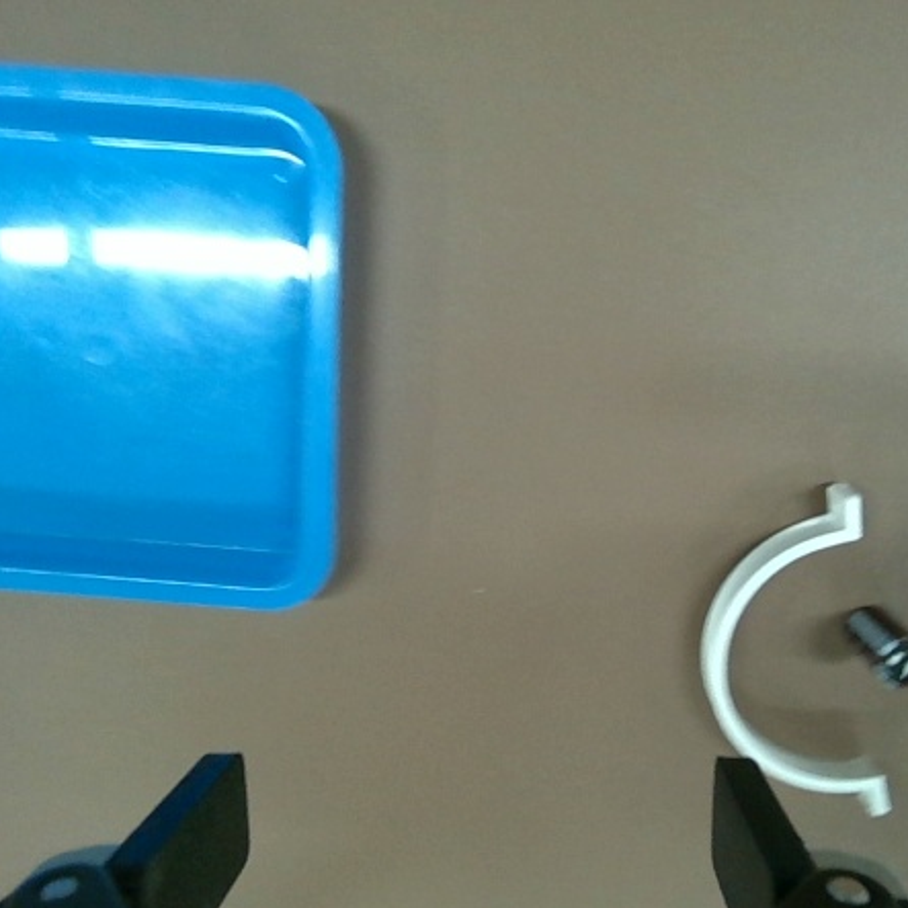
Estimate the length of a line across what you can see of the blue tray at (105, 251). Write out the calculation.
Physical size: about 26.2 cm
Edge pixels: (95, 594), (105, 73)
Size in pixels = sqrt((105 - 95)^2 + (594 - 73)^2) = 521 px
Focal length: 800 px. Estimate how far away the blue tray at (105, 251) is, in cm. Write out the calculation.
Depth = focal length * physical size / size in pixels = 800 * 26.2 / 521 = 40.2 cm
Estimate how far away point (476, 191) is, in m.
0.408
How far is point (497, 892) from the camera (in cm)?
50.6
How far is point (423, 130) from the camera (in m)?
0.401
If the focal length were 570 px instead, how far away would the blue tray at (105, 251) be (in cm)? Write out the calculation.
Depth = focal length * physical size / size in pixels = 570 * 26.2 / 521 = 28.7 cm
